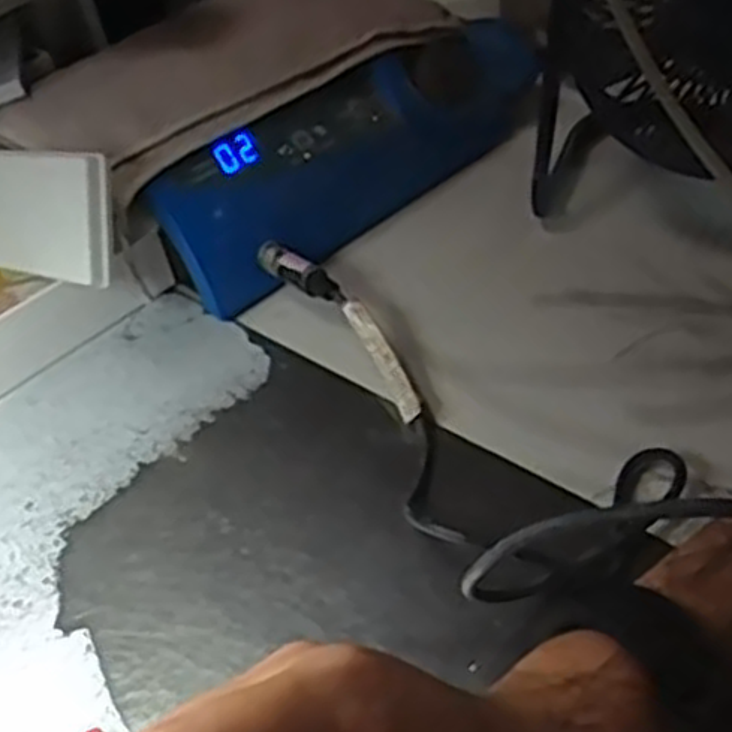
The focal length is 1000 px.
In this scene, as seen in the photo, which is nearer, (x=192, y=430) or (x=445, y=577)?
(x=445, y=577)

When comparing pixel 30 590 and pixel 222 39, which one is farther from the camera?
pixel 222 39

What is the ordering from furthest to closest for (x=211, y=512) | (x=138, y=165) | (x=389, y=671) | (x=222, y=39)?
(x=222, y=39), (x=138, y=165), (x=211, y=512), (x=389, y=671)

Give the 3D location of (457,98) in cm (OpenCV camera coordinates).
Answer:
(5.4, -15.7, 59.8)

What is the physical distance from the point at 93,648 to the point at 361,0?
399 millimetres

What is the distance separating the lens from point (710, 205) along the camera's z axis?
52.1 centimetres

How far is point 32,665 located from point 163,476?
0.100 m

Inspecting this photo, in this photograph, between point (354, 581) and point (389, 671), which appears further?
point (354, 581)

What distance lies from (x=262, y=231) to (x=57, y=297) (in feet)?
0.355

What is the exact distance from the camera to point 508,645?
14.36 inches

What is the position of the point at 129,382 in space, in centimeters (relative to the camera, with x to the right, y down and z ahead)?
(-11.7, 0.9, 50.2)

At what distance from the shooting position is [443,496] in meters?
0.416

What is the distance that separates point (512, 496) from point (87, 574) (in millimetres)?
180

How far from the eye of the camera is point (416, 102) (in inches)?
22.73

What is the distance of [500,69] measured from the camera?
613mm

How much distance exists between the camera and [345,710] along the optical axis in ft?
0.704

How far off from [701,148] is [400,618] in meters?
0.258

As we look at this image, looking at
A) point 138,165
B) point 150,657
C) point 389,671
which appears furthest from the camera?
point 138,165

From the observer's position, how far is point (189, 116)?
20.32 inches

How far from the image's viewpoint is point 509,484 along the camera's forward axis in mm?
422

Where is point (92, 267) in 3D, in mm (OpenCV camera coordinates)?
(-126, -45, 468)

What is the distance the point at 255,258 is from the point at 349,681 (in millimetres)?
332

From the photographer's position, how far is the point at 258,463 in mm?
451
